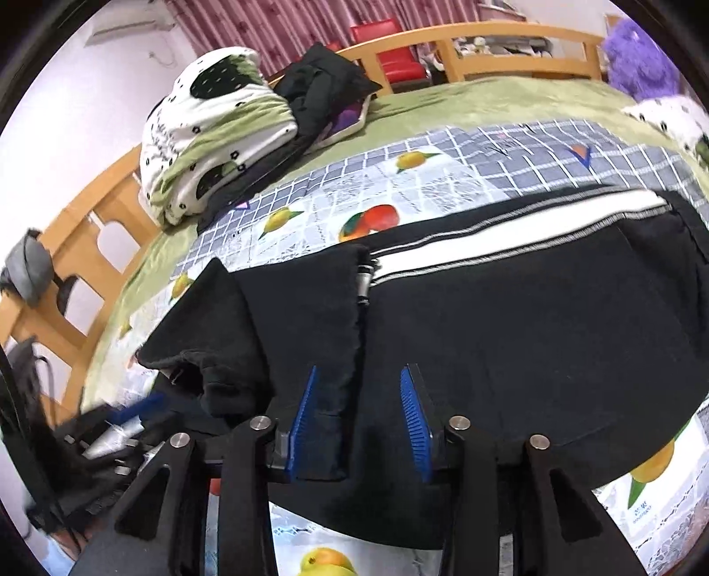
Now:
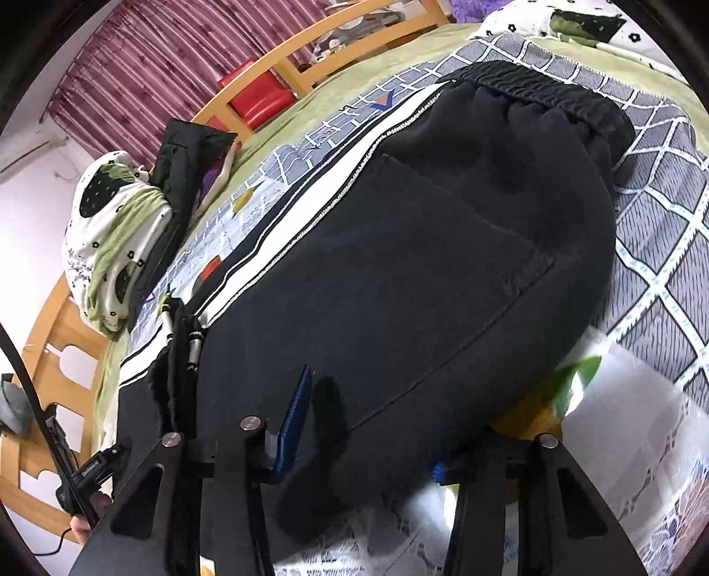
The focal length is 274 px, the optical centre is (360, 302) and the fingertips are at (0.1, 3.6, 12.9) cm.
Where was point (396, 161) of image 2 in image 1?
[626, 240]
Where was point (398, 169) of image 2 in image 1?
[626, 246]
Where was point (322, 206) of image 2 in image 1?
[558, 234]
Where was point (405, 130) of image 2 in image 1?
[635, 220]
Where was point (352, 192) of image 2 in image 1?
[586, 239]
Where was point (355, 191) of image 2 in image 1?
[588, 239]
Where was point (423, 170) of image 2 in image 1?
[643, 261]
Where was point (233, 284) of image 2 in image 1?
[439, 252]
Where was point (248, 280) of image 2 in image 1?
[465, 257]
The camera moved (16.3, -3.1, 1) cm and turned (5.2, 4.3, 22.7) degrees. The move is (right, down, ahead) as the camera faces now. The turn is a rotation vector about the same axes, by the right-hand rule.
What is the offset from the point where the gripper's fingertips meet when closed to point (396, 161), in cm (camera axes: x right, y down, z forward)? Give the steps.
In image 1: (626, 240)
Lens distortion: too large to triangulate
Depth ≈ 16.0 cm
Right of the camera ≈ 2.4 cm
Down from the camera ≈ -9.1 cm
From the fingertips = (right, down, depth) − fingertips = (2.4, -9.1, 16.0) − (0.1, 3.6, 12.9) = (2.3, -12.7, 3.1) cm
If I closed now, would that point be between the fingertips? no
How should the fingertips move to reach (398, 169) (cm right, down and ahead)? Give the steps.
In image 1: (626, 246)
Lens distortion: too large to triangulate
Depth ≈ 15.9 cm
Right of the camera ≈ 2.4 cm
Down from the camera ≈ -8.5 cm
From the fingertips = (right, down, depth) − fingertips = (2.4, -8.5, 15.9) − (0.1, 3.6, 12.9) = (2.3, -12.1, 3.0) cm
If I closed now, would that point be between the fingertips? no
